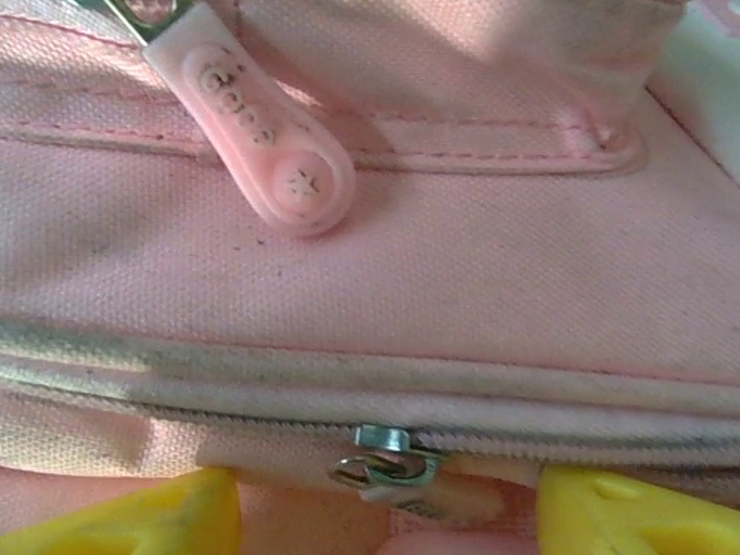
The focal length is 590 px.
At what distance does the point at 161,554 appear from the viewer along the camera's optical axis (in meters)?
0.065

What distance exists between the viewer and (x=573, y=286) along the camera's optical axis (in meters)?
0.090

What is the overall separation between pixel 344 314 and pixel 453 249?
0.021 meters

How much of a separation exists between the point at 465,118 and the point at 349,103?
0.065 feet

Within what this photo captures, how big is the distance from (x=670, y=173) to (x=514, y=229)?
3.9 cm

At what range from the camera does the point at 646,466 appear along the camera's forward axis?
84 millimetres

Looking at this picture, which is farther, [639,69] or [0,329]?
[639,69]

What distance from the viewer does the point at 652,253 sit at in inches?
3.78

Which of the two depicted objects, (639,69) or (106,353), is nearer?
(106,353)

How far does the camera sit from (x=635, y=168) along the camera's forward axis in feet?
0.351

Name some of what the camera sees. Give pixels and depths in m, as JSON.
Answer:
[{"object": "small metal zip slider", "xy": [393, 460], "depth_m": 0.081}]

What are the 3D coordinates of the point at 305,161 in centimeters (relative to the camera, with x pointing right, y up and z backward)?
(-0.9, 1.7, -8.4)

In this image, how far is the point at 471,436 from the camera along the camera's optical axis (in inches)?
3.13

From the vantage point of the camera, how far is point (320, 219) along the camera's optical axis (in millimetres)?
86

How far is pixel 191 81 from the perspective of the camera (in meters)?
0.080

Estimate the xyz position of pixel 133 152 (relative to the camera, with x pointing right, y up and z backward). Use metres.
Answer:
(-0.037, 0.020, -0.092)
